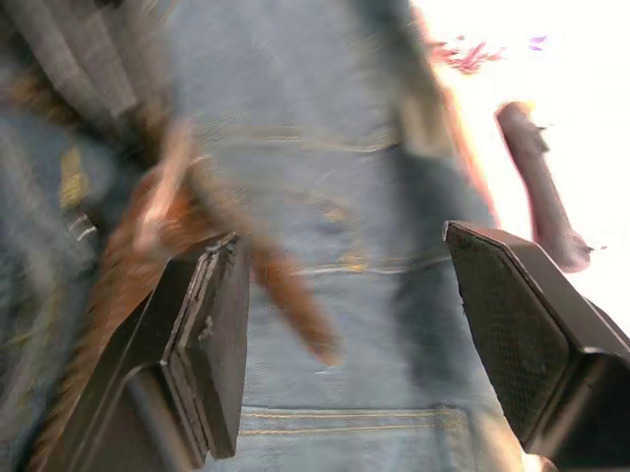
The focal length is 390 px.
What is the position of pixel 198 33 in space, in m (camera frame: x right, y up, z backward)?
(-0.051, 0.088, -0.172)

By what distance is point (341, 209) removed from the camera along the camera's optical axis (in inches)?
8.55

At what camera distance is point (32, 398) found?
0.095 m

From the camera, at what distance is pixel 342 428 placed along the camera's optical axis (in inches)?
7.08

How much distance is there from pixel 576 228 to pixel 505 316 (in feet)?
1.324

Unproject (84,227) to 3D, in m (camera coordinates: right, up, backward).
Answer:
(-0.067, 0.001, -0.113)

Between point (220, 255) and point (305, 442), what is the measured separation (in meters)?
0.120

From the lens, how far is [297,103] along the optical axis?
0.703 ft

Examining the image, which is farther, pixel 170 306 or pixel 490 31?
pixel 490 31

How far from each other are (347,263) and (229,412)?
0.144 m

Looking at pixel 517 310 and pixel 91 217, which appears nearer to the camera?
pixel 517 310

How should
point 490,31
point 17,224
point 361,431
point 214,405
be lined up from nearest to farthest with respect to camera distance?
1. point 214,405
2. point 17,224
3. point 361,431
4. point 490,31

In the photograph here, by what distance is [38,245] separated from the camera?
105 millimetres

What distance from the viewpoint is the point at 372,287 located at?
220 mm

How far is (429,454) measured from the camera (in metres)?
0.209

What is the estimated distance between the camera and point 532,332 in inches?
2.60

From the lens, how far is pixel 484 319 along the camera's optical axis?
0.084 metres

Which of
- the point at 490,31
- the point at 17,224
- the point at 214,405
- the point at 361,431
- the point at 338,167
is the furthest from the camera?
the point at 490,31

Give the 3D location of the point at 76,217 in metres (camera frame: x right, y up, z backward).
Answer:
(-0.068, 0.004, -0.112)

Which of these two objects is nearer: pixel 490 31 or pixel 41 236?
pixel 41 236

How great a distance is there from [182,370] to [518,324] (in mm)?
59

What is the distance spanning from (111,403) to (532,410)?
0.069 meters

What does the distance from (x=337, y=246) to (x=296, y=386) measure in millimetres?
74
